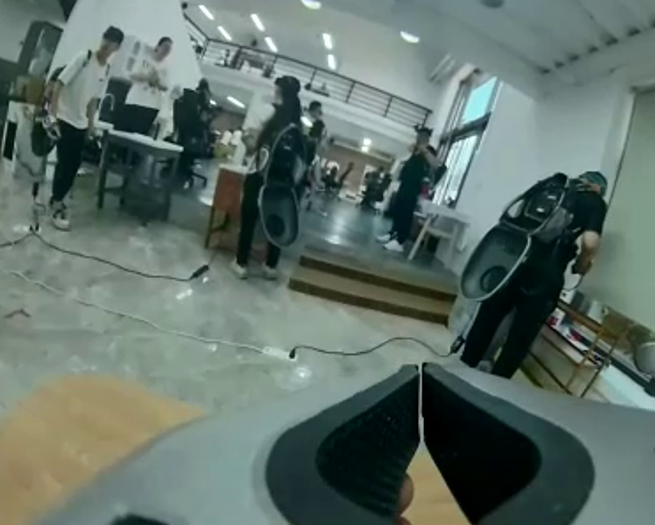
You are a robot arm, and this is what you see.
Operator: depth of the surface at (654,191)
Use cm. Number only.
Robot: 91
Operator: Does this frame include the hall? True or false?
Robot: True
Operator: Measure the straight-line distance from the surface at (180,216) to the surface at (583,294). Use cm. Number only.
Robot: 382
